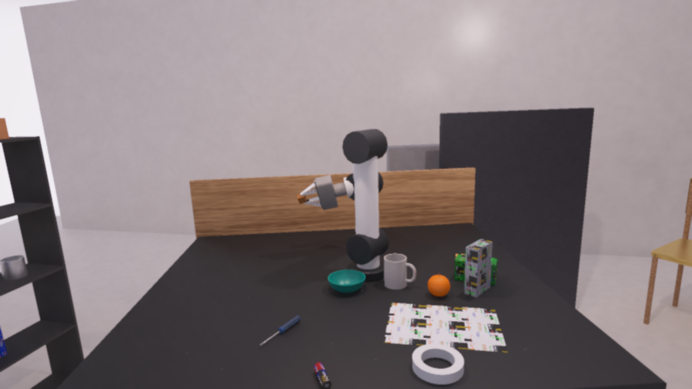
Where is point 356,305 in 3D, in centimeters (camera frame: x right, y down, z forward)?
(3.1, 33.4, 123.7)

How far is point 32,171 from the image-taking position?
6.308 ft

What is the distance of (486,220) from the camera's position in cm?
237.5

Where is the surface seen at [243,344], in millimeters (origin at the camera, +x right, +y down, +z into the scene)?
(-263, 386, 1055)

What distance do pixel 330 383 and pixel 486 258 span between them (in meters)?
0.645

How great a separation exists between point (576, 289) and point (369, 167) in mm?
1892

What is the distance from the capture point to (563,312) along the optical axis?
1.151 metres

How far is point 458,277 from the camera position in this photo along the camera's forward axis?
1377mm

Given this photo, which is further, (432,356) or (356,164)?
(356,164)

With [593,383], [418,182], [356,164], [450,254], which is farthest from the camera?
[418,182]

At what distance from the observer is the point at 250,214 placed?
1.936 metres

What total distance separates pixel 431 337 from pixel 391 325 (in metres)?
0.116

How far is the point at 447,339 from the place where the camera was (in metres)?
1.042

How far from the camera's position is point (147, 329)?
1.141 m

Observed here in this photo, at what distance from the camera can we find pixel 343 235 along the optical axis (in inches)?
74.08

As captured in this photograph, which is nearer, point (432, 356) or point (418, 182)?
point (432, 356)

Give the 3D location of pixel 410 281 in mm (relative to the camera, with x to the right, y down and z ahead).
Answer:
(208, 281, 1327)

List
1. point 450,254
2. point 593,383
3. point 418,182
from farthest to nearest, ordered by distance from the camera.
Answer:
1. point 418,182
2. point 450,254
3. point 593,383

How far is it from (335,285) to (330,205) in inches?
14.80

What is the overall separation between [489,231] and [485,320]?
135.1cm

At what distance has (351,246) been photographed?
1.404m

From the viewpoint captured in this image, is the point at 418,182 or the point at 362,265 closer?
the point at 362,265

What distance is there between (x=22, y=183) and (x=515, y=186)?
253.7cm
